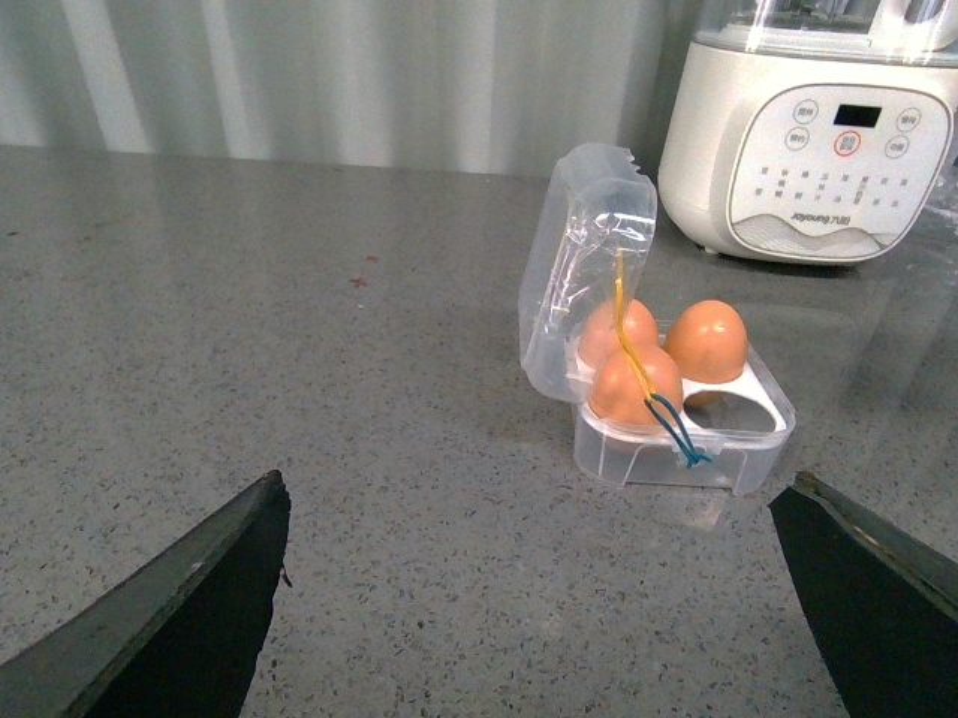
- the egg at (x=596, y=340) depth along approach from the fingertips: 14 centimeters
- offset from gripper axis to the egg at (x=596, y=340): right by 4 centimeters, down by 4 centimeters
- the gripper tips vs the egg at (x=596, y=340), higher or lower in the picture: lower
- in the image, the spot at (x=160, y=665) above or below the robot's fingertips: below
